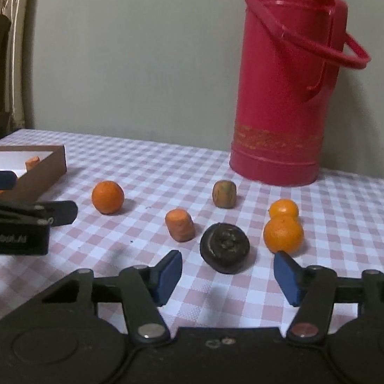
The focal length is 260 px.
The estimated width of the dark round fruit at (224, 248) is 4.5 cm.
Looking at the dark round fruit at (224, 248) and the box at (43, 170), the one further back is the box.
